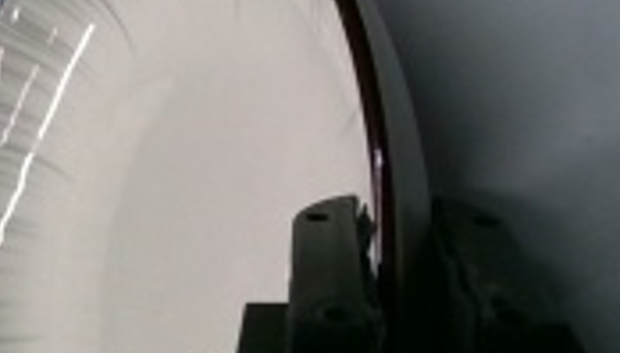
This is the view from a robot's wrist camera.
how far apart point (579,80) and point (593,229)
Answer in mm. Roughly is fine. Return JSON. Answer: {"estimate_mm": 21}
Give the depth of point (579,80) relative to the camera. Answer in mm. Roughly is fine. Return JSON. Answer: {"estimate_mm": 110}
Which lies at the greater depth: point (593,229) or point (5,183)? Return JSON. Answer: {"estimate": "point (5,183)"}
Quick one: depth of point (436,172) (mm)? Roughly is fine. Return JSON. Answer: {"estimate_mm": 127}
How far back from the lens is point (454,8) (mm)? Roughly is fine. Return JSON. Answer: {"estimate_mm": 130}
